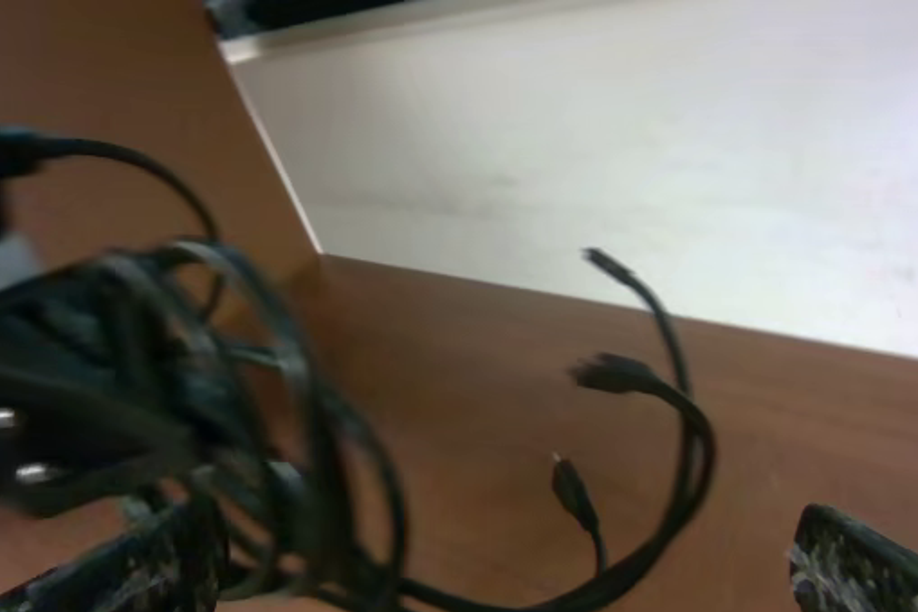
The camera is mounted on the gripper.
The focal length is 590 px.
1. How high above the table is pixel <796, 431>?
0.0 in
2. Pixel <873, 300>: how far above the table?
2.5 in
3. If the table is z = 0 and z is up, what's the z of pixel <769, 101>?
10.3 in
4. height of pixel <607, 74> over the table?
11.6 in
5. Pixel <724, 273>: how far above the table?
2.9 in
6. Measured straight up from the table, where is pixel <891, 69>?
11.1 in
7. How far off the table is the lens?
17.9 in
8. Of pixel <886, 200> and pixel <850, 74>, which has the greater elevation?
Pixel <850, 74>
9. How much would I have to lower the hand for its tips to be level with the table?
14.7 in
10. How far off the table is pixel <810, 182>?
7.3 in
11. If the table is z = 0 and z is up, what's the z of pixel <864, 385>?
0.0 in
